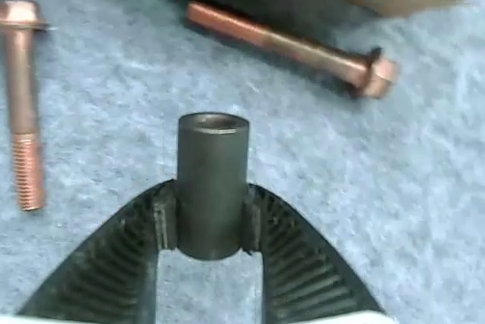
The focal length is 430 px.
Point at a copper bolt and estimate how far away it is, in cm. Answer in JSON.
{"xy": [16, 18], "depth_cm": 14.1}
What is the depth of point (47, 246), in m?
0.166
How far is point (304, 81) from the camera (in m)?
0.157
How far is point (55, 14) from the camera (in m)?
0.154
